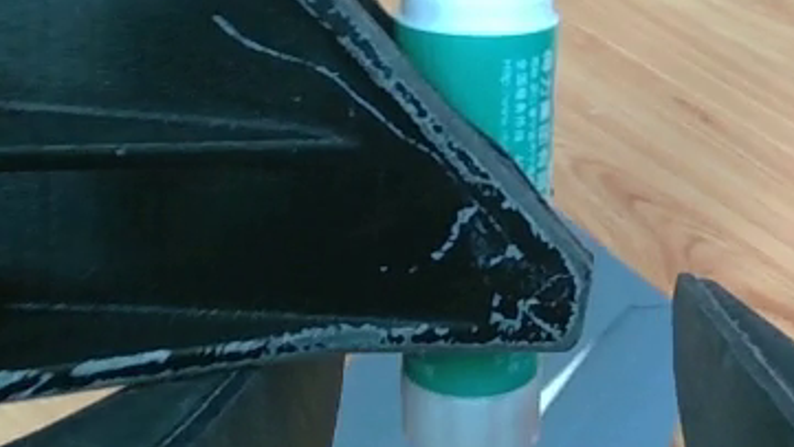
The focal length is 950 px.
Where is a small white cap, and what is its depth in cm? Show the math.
Pixel: (469, 434)
Edges: (406, 426), (540, 424)
Apparent size = sqrt((540 - 406)^2 + (426 - 424)^2) = 134 px
True size ≈ 1.8 cm
Distance = focal length * true size / apparent size = 950 * 1.8 / 134 = 12.8 cm
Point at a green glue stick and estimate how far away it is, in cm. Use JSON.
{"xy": [476, 23], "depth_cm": 10.4}
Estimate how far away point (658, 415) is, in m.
0.478
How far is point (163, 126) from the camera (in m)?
0.093
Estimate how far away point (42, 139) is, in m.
0.087
